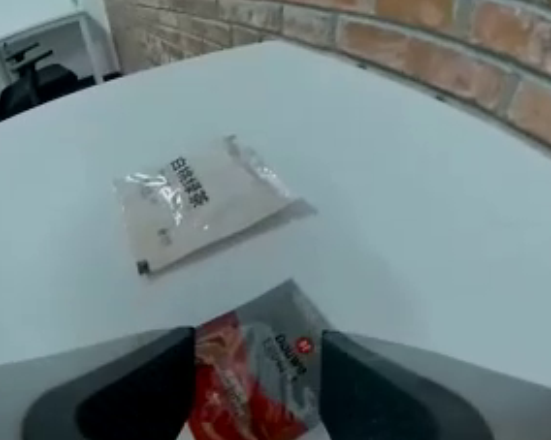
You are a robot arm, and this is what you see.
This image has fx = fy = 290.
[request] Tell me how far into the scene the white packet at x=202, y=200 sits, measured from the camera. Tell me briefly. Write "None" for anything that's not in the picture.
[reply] The white packet at x=202, y=200 lies at roughly 17.0 cm from the camera.
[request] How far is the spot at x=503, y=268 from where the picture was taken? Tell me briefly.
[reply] In camera coordinates, the spot at x=503, y=268 has a depth of 15.2 cm.
